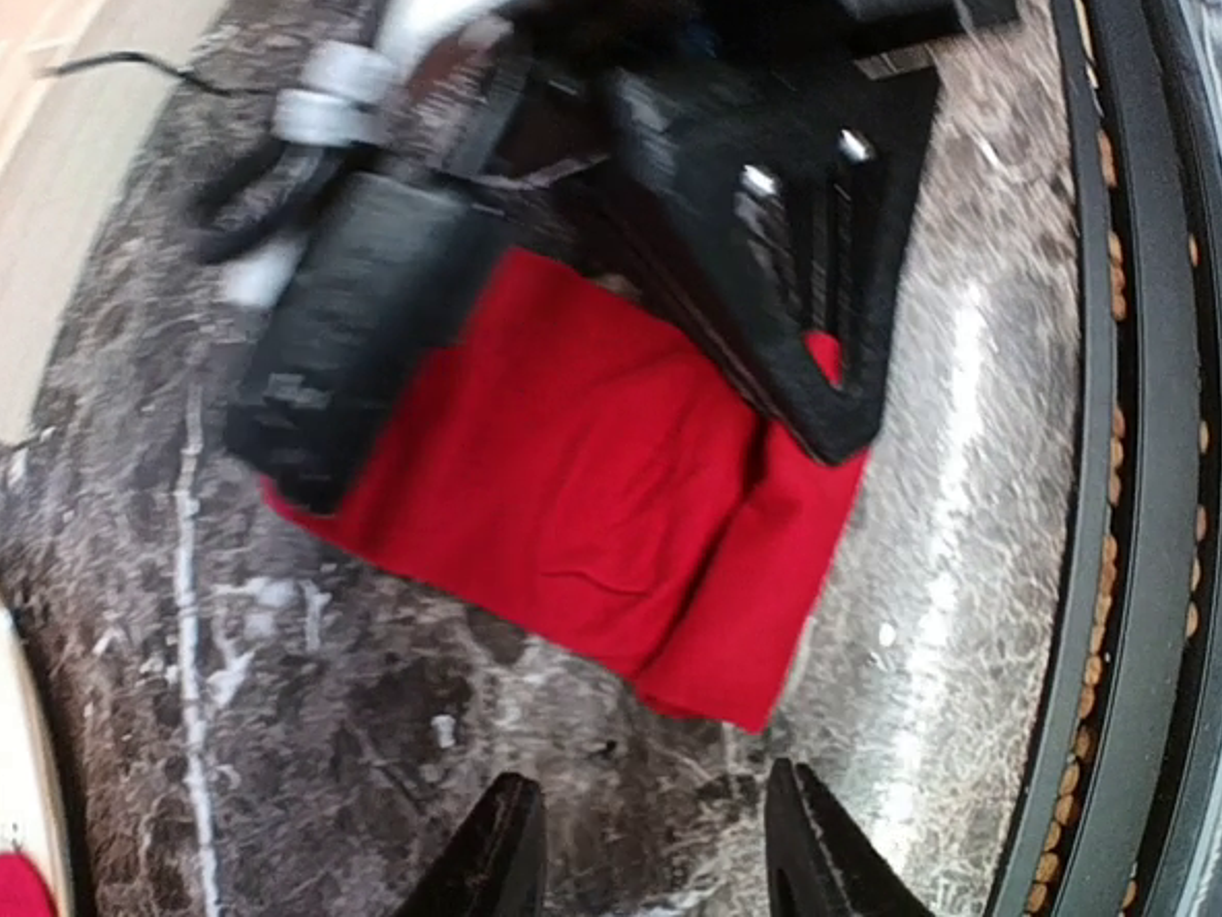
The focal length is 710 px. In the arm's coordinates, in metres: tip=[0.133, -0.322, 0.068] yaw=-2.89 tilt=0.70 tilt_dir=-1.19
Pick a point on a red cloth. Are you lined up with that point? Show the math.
Red cloth: at (570, 473)
Going straight down, the gripper lands at: (681, 729)
Gap right in the image ≈ -0.023 m
Gap up in the image ≈ 0.059 m
Image right, in the arm's axes = (cos(yaw), sin(yaw)) = (cos(-2.89), sin(-2.89)) = (-0.969, -0.249)
Image up, in the arm's axes = (-sin(yaw), cos(yaw)) = (0.249, -0.969)
Move = gap right · image right + gap up · image up = -0.023 · (-0.969, -0.249) + 0.059 · (0.249, -0.969) = (0.037, -0.051) m
Goal = tip + move = (0.133, -0.322) + (0.037, -0.051) = (0.170, -0.373) m
Distance to move = √(0.037² + (-0.051)²) = 0.063 m
Lined up (within 0.02 m)? 0.063 ≥ 0.02, so no
